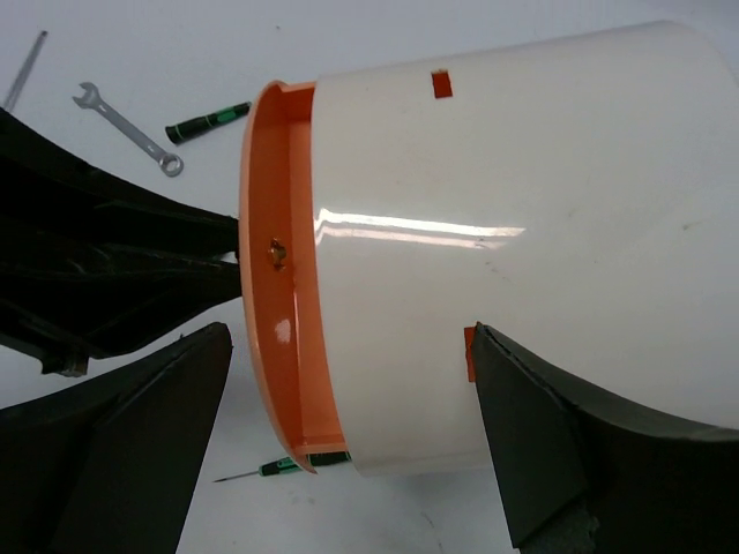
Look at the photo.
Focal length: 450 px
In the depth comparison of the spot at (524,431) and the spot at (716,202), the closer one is the spot at (524,431).
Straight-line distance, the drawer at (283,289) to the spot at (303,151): 8.3 cm.
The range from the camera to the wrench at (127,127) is 51.6 cm.
